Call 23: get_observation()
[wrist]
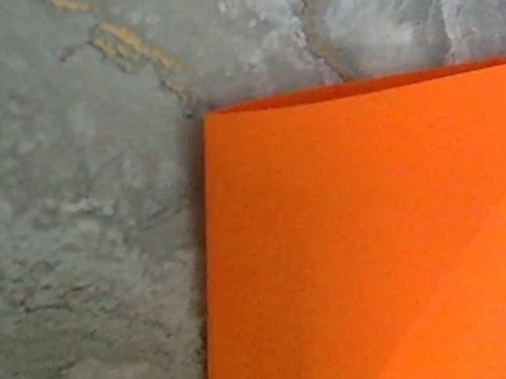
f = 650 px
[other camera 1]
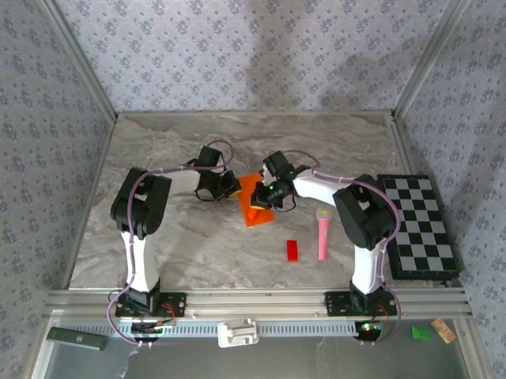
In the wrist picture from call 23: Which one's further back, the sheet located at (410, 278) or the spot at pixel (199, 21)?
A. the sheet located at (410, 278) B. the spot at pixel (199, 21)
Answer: A
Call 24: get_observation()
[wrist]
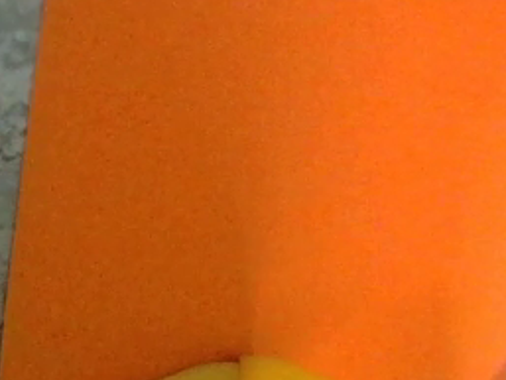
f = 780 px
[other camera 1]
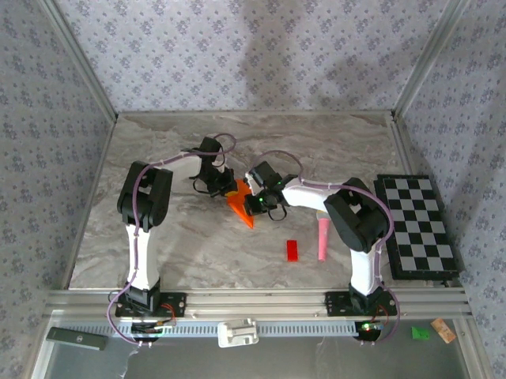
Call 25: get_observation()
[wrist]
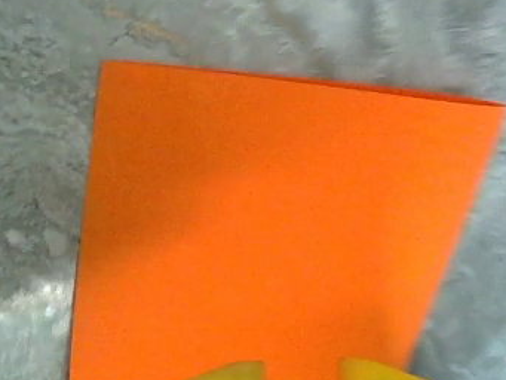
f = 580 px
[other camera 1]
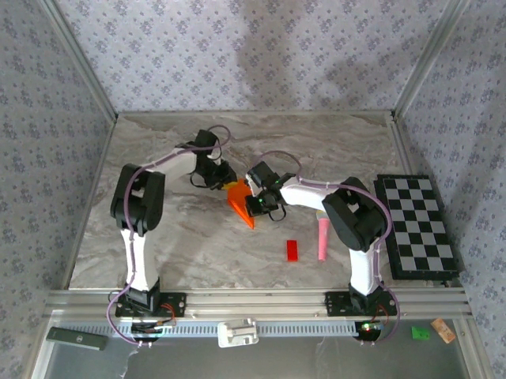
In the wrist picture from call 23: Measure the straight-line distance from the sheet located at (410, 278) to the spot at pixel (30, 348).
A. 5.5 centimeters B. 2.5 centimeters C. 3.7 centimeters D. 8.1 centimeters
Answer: A
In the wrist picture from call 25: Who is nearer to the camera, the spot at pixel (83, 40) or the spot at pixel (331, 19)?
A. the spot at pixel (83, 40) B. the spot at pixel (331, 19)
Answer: A
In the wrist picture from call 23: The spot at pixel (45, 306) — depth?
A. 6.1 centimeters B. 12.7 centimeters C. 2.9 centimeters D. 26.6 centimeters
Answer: A
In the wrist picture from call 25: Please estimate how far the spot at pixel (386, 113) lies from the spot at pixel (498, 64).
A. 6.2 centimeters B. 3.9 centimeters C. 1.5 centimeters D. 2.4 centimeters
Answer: B
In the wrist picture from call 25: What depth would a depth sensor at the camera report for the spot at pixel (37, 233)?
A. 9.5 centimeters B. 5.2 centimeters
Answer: A
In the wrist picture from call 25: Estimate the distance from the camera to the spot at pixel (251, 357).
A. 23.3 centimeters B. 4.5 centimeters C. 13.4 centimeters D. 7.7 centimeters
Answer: C
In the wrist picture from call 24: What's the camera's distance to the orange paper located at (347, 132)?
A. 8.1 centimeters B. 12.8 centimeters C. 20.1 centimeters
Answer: A
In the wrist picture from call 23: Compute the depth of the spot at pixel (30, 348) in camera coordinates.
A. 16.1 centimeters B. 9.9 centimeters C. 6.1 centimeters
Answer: C
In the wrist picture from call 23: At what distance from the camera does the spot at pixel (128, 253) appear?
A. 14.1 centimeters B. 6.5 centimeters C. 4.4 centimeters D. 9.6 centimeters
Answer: B
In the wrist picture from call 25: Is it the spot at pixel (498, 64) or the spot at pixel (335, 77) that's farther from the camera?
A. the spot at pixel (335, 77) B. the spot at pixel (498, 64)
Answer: B
